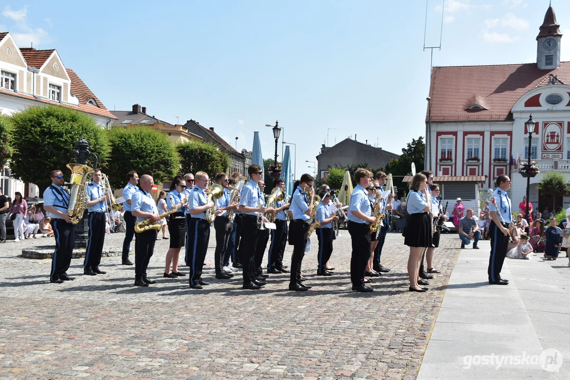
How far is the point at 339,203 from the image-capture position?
11445 millimetres

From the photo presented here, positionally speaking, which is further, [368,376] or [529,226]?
[529,226]

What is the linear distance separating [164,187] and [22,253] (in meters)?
60.0

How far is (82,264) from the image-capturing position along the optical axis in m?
12.4

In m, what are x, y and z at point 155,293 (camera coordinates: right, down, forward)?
(-1.98, 1.58, 8.77)

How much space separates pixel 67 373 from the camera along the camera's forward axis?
474cm

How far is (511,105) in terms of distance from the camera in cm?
5116

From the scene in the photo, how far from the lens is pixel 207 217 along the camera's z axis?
9.40 metres

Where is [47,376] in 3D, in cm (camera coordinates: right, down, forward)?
(-194, 152, 467)

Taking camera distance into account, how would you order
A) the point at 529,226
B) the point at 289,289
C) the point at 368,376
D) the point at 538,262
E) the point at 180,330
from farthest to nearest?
the point at 529,226
the point at 538,262
the point at 289,289
the point at 180,330
the point at 368,376

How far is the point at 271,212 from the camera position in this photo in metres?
9.13

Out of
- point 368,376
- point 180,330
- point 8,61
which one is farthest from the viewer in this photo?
point 8,61

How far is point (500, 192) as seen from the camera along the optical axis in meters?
9.65

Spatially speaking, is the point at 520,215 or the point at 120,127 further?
the point at 120,127

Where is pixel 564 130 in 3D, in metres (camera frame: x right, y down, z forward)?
(23.63, -5.07, 48.50)

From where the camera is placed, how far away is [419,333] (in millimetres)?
6191

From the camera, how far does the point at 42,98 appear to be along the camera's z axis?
41938 millimetres

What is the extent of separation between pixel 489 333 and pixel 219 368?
293 centimetres

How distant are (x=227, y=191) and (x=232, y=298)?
3.26 m

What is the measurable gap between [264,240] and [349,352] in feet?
16.5

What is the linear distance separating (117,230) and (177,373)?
21.5 metres

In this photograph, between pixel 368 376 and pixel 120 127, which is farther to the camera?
pixel 120 127

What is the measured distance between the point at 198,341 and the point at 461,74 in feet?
180
